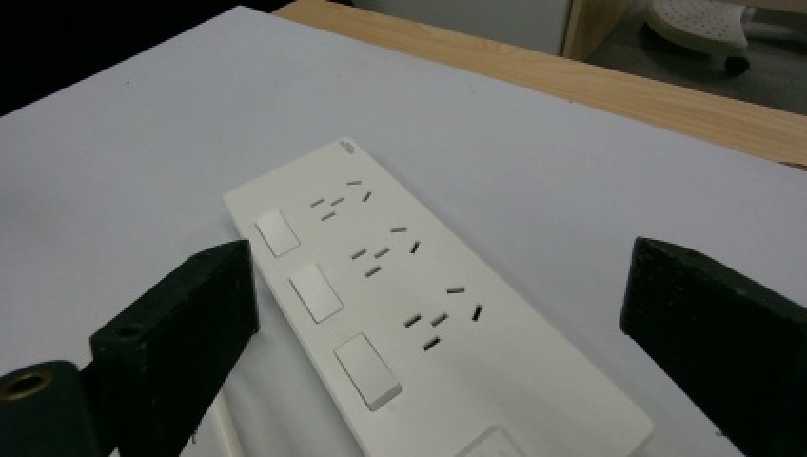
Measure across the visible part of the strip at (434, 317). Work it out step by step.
True size ≈ 8.5 cm
Edges: (343, 416), (484, 264)
Size in the image = √((484 − 343)² + (416 − 264)²) = 207 px
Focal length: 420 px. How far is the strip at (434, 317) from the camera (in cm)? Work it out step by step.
Distance = focal length × true size / size in the image = 420 × 8.5 / 207 = 17.2 cm
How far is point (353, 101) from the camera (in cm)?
32.9
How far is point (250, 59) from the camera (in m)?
0.394
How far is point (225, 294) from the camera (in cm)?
8.1
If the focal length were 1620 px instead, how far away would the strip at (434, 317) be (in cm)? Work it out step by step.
Distance = focal length × true size / size in the image = 1620 × 8.5 / 207 = 66.5 cm
